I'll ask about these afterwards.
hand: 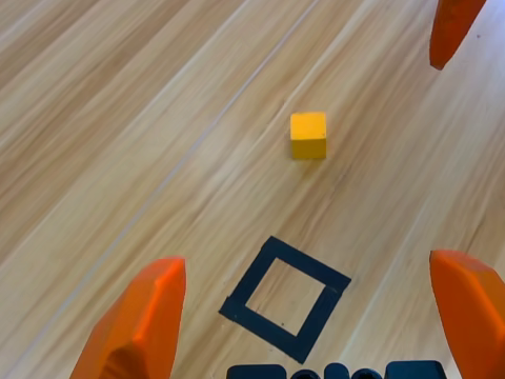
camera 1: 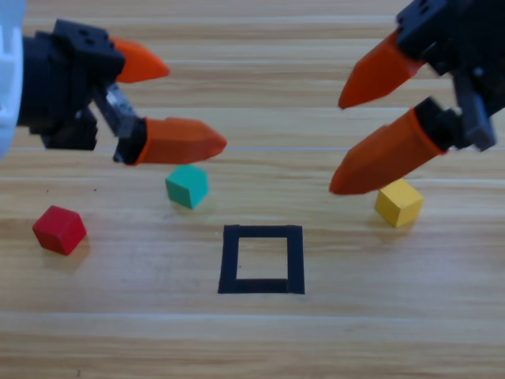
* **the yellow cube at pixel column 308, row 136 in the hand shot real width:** 4 centimeters
